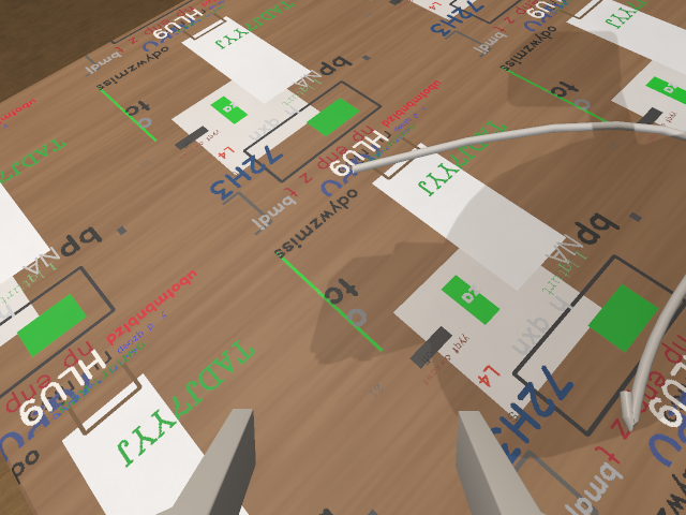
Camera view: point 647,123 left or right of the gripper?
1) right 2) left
1
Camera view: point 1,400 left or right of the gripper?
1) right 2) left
2
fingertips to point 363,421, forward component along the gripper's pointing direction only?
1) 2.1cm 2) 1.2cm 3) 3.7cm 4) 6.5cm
3
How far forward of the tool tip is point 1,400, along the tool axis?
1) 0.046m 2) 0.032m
1
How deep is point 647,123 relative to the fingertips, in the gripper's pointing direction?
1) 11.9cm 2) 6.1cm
1
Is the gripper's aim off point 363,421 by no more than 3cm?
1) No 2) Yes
2
